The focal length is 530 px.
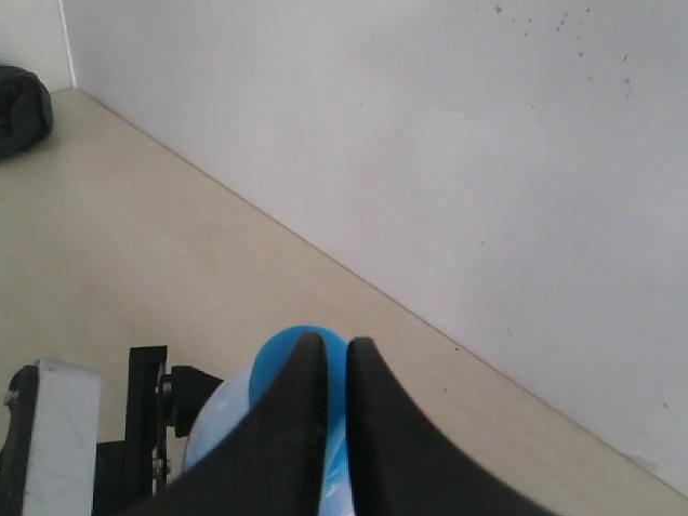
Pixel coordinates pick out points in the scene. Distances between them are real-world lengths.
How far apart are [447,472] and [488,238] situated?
381 mm

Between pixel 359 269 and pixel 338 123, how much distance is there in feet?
0.451

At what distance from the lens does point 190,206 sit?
20.98 inches

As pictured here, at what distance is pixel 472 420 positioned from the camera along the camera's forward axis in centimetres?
40.3

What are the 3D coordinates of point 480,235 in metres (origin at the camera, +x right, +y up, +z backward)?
(0.112, 0.019, -0.436)

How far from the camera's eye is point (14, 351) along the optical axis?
0.394 meters

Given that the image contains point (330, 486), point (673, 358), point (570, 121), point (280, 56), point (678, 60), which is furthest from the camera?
point (280, 56)

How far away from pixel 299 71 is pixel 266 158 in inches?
4.64

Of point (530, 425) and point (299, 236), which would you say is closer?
point (530, 425)

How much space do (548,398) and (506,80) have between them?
245 millimetres

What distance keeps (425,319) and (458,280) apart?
46mm

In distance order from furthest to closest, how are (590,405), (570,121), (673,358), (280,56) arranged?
(280,56), (590,405), (673,358), (570,121)

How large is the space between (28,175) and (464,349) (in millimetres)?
455

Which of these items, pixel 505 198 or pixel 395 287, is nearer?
pixel 505 198

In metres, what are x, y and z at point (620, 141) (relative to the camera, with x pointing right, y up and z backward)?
(0.169, 0.072, -0.328)

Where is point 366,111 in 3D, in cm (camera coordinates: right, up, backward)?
(1.9, 12.4, -44.8)

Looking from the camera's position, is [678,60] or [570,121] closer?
[678,60]

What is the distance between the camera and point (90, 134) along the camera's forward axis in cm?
60.4

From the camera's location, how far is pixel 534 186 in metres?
0.381

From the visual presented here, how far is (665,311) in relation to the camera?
1.199 ft

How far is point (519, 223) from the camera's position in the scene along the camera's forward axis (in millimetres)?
406

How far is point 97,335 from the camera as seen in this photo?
41.2cm

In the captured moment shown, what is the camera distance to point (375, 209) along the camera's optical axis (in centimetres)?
50.0
